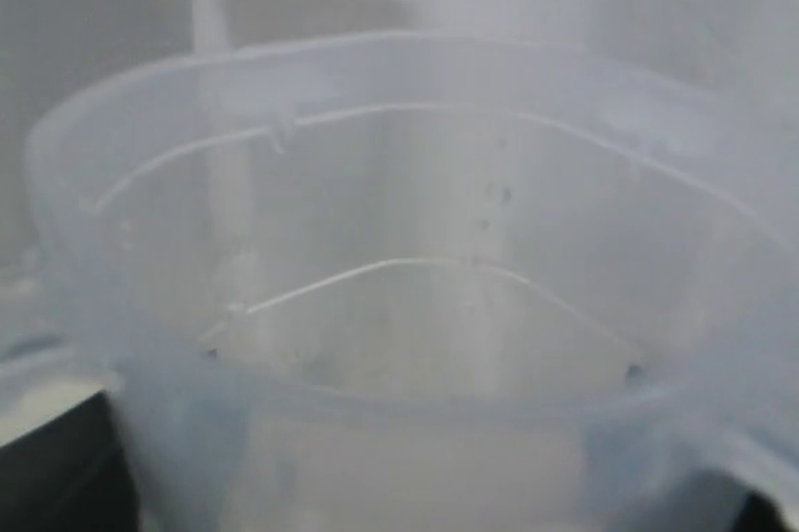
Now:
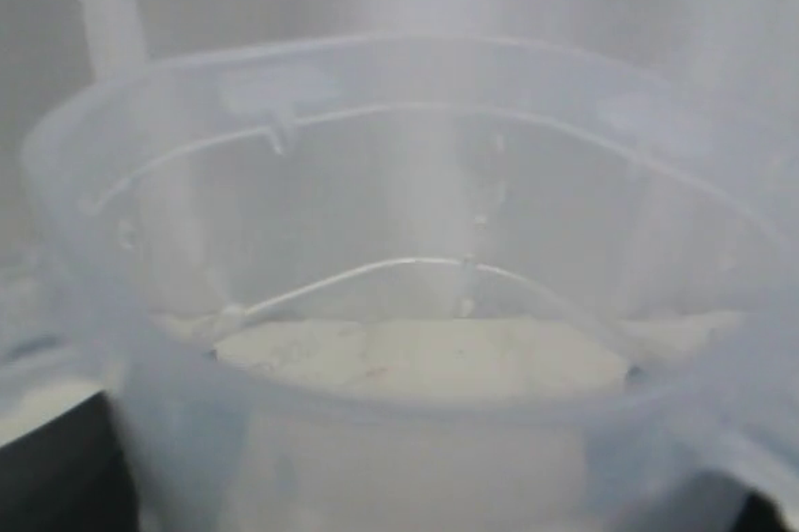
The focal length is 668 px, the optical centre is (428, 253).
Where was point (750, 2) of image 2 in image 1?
[786, 145]
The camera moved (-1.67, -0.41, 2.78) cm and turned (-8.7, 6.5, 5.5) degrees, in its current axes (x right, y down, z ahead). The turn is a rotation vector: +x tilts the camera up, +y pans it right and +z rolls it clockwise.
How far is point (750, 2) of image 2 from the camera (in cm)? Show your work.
In image 1: (786, 145)
Lens distortion: small
Without the rotation = (786, 145) rotated by (8.7, -6.5, -5.5) degrees = (689, 16)
Parallax in x = 689 - 750 = -61 px
Pixels from centre = 689 - 428 = 261 px
Depth = (focal length * move right - pixels from centre * move ahead) / parallax = (668 * (-1.67) - 261 * 2.78) / (-61) = (-1115.56 - 725.58) / (-61) = -1841.14 / (-61) = 30.2 cm
